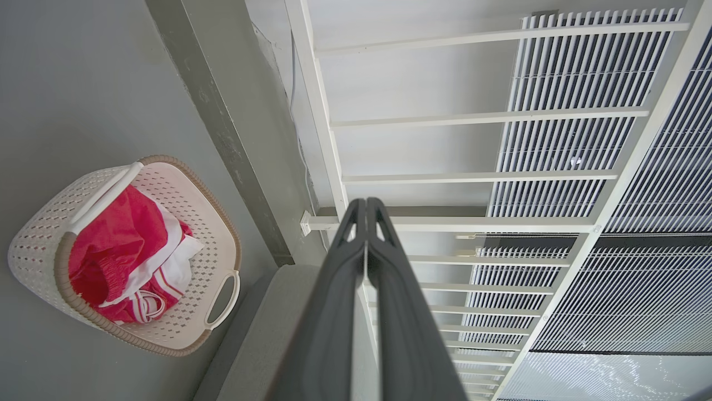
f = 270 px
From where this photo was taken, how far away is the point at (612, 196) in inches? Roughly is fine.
About 30 inches
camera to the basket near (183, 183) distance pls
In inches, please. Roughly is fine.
About 17 inches
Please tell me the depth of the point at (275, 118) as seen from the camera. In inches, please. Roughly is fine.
About 33 inches
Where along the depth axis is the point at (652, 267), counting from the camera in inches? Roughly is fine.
About 43 inches
